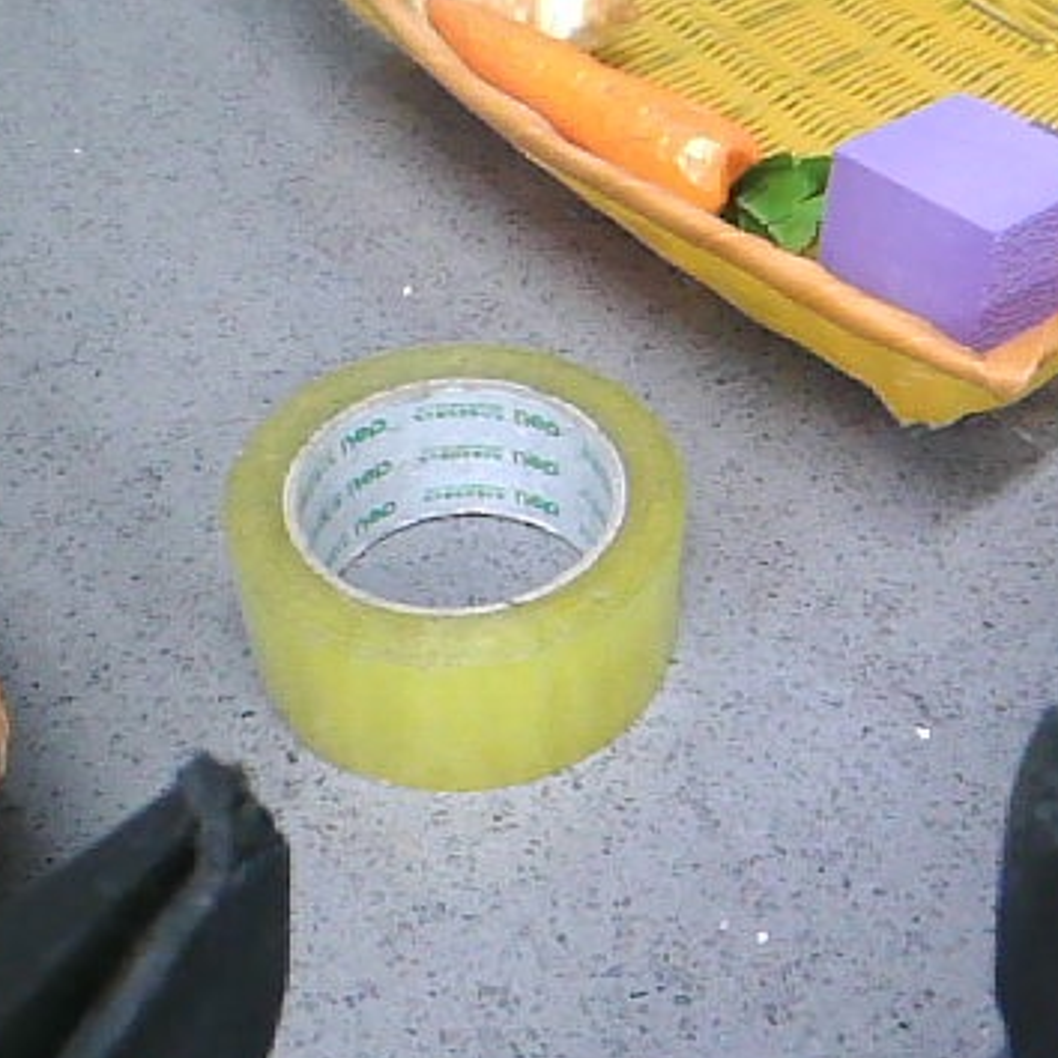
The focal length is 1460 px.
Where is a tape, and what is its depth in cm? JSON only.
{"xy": [488, 694], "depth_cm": 32.8}
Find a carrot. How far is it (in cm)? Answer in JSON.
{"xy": [661, 138], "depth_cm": 47.3}
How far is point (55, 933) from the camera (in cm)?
8.2
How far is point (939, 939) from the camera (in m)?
0.331
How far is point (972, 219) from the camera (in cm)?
39.4
